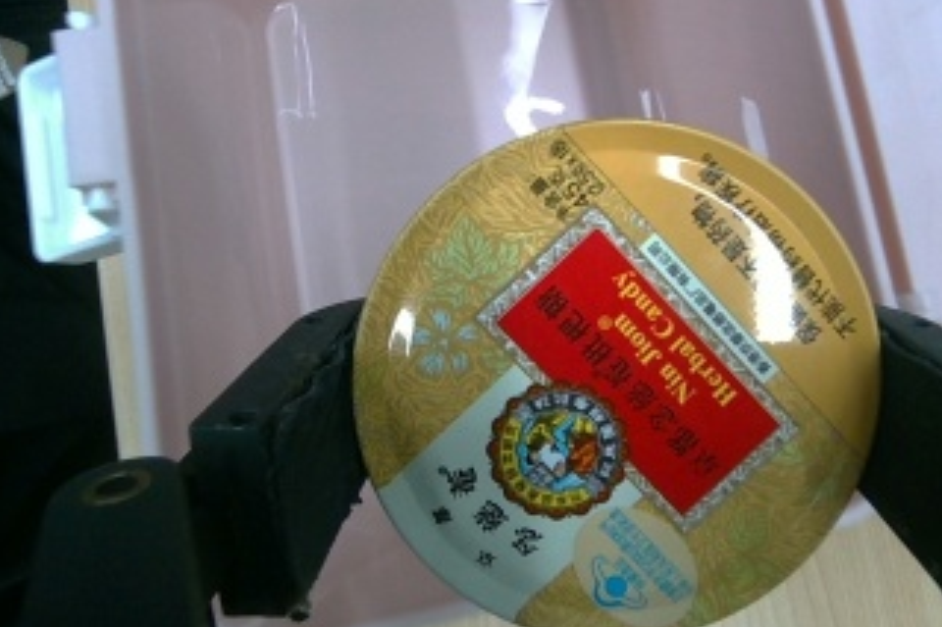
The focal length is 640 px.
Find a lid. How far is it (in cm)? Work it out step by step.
Location: (616, 348)
Opposite edges: (357, 381), (875, 381)
Span in pixels = 875 - 357 = 518 px
Real span ~ 6.6 cm
Depth = focal length * real span / span in pixels = 640 * 6.6 / 518 = 8.2 cm
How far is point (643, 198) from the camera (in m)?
0.079
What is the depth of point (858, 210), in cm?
14.5
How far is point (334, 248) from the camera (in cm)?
24.9
